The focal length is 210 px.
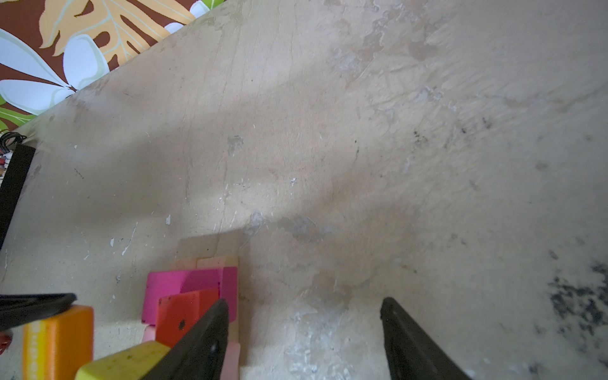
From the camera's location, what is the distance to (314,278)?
133 mm

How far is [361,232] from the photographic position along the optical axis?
0.131 metres

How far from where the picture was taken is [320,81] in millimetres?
171

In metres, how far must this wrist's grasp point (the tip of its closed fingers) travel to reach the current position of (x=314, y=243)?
0.048

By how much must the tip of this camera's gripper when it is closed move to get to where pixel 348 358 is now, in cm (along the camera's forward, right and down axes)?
(2.2, 2.6, 3.6)

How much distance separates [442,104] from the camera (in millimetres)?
134

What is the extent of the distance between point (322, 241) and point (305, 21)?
18.3 centimetres

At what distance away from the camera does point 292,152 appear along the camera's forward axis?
0.162 metres

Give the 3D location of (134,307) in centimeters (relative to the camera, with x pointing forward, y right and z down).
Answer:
(17.6, -14.0, 9.2)

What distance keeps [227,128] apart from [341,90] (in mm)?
104

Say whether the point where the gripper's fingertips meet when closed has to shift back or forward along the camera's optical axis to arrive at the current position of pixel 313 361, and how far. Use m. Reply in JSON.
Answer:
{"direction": "forward", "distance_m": 0.028}

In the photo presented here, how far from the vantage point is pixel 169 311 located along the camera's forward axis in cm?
11.0

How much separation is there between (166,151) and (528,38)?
0.943 feet

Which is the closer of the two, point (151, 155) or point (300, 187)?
point (300, 187)

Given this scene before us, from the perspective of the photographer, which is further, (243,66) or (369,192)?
(243,66)

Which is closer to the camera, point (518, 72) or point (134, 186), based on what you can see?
point (518, 72)

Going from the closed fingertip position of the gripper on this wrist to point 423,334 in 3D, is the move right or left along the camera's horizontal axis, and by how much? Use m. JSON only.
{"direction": "right", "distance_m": 0.042}

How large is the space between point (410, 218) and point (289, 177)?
0.083 meters

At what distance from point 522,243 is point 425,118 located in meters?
0.079

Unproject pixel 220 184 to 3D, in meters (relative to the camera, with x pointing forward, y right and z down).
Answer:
(0.179, -0.069, -0.004)

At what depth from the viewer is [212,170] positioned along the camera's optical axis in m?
0.186

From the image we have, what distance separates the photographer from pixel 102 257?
0.672ft

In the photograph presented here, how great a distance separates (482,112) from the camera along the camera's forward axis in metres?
0.125

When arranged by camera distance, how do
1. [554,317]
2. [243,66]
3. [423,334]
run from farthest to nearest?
[243,66]
[554,317]
[423,334]

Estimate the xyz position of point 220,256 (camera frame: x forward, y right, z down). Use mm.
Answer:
(161, -62, 48)

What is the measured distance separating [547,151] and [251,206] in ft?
0.578

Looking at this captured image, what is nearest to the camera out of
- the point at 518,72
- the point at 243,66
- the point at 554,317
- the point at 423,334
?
the point at 423,334
